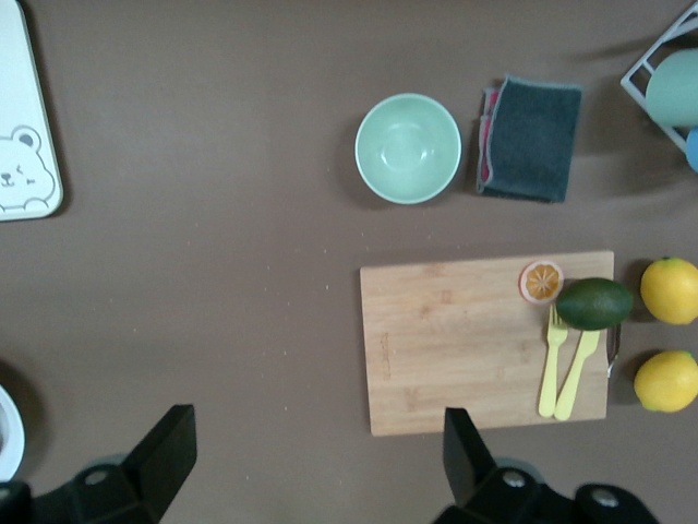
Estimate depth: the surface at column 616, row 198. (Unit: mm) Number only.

537

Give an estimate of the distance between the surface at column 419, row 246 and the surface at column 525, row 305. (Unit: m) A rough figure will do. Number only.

0.16

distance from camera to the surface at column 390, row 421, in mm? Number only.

583

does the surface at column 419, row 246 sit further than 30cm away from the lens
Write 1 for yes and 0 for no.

1

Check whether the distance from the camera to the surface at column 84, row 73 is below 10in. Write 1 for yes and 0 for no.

0

